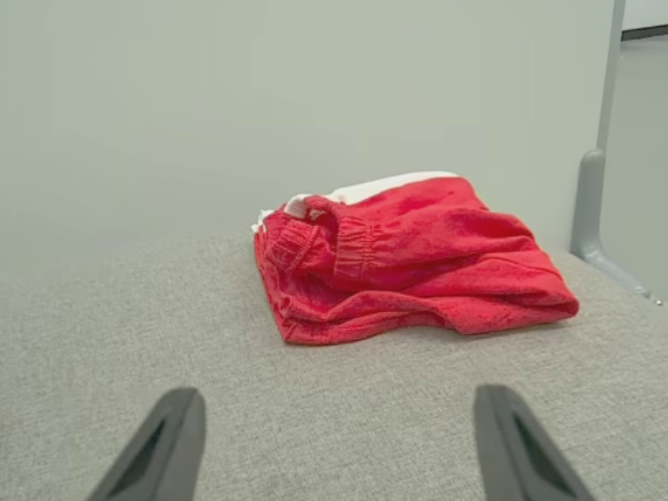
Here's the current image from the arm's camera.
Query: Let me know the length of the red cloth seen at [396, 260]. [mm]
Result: I'd put the red cloth seen at [396, 260] at 155 millimetres.
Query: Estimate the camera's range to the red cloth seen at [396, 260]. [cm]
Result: Depth: 34.7 centimetres.
